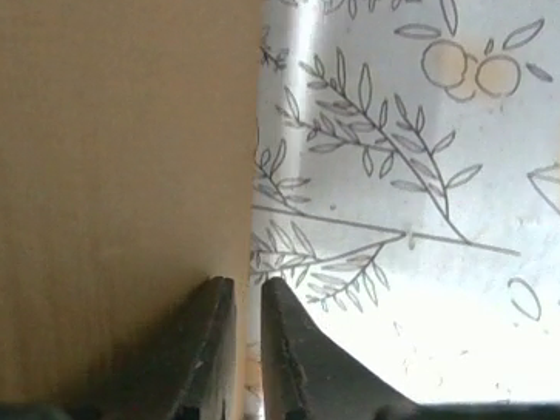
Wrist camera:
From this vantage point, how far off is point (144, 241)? Roughly 11.9 cm
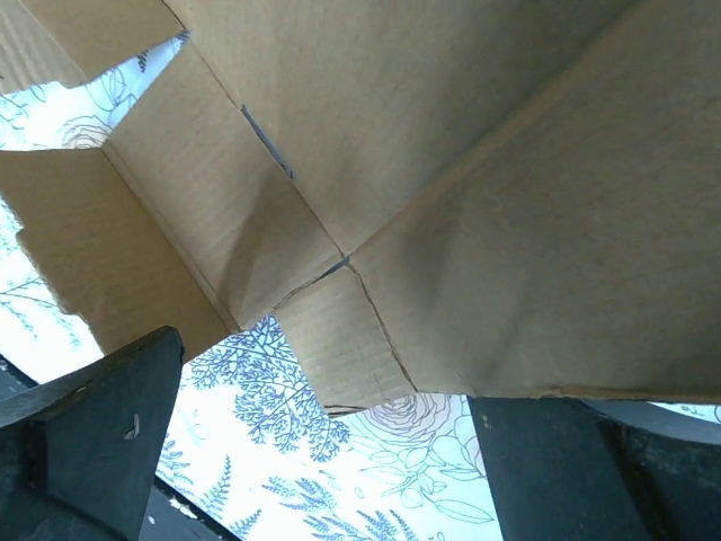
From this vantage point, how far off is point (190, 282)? Roughly 16.1 cm
